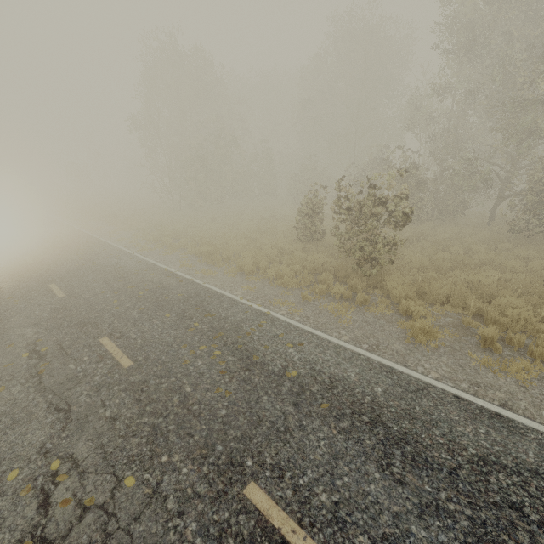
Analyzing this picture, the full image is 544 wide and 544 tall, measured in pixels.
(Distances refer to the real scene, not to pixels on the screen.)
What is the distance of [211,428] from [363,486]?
2.27 m

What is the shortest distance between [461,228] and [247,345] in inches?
658

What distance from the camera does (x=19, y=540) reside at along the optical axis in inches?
121

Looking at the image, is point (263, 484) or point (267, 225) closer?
point (263, 484)

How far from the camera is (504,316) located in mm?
7629

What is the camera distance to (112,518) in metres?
3.21

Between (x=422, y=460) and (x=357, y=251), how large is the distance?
269 inches

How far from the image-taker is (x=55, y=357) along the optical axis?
5.94m

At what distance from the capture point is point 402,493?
3387 millimetres

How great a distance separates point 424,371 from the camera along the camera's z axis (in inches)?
222

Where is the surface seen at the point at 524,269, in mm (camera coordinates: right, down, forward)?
(9544, -112, 10266)

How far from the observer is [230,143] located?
24078 millimetres

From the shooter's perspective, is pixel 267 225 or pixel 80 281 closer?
pixel 80 281

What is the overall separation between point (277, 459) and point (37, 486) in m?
3.16

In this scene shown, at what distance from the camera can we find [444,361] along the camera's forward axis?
19.6 feet

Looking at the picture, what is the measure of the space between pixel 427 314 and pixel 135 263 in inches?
442

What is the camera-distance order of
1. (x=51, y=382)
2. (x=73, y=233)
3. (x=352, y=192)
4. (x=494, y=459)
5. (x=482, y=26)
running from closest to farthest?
(x=494, y=459)
(x=51, y=382)
(x=352, y=192)
(x=482, y=26)
(x=73, y=233)

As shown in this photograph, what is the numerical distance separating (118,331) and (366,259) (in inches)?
303

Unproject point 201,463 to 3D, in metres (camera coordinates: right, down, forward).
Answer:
(-0.97, 2.65, 3.76)

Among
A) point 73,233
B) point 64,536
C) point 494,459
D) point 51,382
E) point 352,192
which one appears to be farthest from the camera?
point 73,233

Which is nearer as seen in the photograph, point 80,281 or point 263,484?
point 263,484

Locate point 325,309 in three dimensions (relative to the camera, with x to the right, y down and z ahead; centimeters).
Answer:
(159, 114, 816)

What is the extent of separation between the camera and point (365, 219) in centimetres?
934
